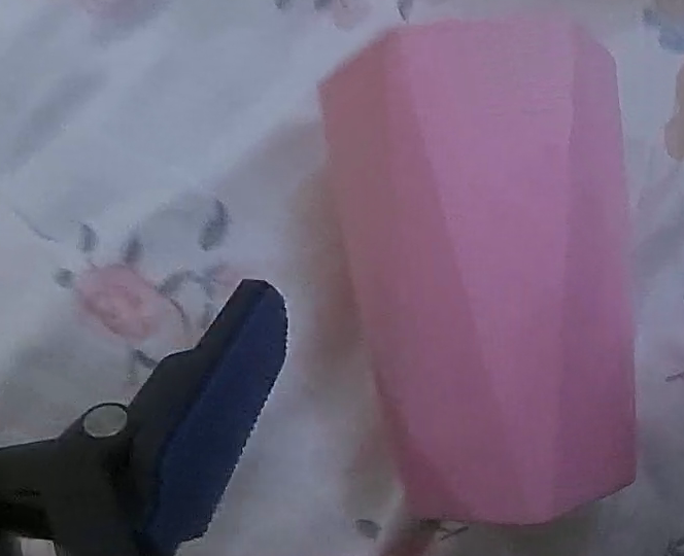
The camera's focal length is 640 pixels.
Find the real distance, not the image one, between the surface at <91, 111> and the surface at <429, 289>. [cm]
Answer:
11.3 cm
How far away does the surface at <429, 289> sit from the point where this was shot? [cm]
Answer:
11.3 cm
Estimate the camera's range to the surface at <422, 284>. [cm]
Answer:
11.4 cm
